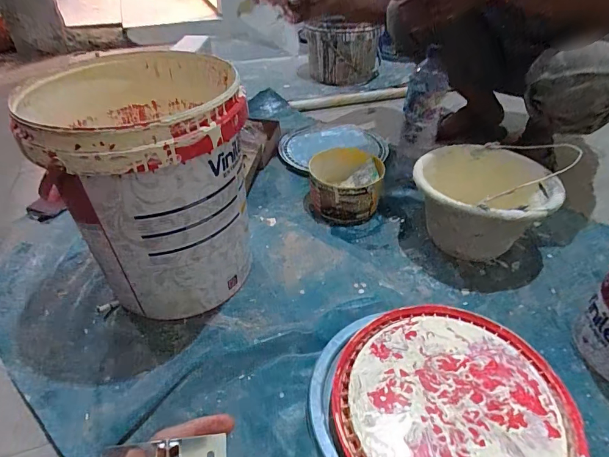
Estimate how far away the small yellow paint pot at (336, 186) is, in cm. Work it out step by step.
Edges: (346, 147), (346, 224)
Actual size ≈ 18.3 cm
Size in pixels = 224 − 147 = 77 px
Focal length ≈ 390 px
Depth = focal length × actual size ÷ size in pixels = 390 × 18.3 ÷ 77 = 92.7 cm
